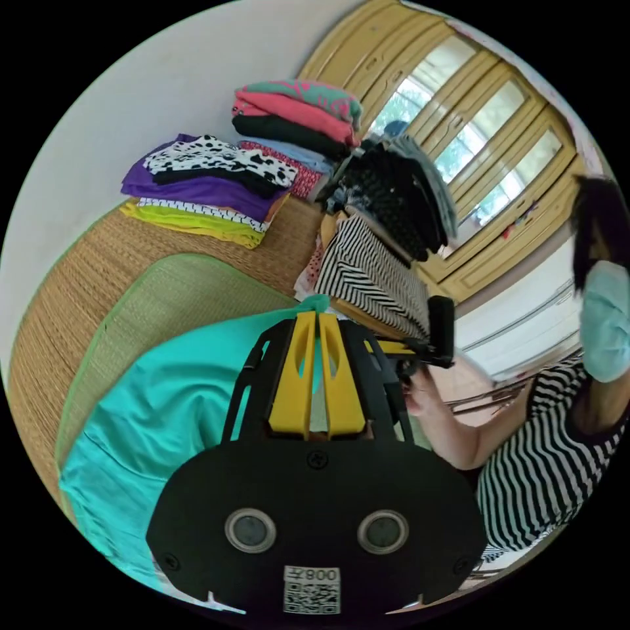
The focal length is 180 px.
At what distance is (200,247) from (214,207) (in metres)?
0.098

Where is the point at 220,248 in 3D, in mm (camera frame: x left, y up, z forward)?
(209, 156, 346)

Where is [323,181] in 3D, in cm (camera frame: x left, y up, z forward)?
(-2.0, 48.1, 53.0)

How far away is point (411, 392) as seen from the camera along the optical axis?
26.6 centimetres

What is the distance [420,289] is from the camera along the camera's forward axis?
19.72 inches

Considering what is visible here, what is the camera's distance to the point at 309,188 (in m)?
0.525

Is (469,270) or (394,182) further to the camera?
(469,270)

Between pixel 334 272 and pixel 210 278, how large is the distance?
0.233m

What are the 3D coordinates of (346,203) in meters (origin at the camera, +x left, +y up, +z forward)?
(-0.094, 0.394, 0.543)

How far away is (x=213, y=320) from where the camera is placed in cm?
27.7

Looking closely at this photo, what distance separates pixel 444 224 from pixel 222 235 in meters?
0.669

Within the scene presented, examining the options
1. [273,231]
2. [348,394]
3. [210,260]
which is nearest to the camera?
[348,394]

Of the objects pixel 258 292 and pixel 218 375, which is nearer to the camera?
pixel 218 375

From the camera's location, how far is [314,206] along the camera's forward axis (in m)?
0.585

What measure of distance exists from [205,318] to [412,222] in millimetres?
643

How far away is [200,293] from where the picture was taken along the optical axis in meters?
0.284

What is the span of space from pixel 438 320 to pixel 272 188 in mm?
365

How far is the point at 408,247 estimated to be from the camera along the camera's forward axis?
22.97 inches

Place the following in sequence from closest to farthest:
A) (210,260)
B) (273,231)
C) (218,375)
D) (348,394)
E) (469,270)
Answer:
(348,394) → (218,375) → (210,260) → (273,231) → (469,270)

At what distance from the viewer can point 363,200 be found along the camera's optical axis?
0.521 meters

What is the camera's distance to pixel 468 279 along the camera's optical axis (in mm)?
1135

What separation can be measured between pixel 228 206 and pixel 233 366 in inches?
11.63

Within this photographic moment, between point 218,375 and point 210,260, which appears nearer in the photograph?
point 218,375
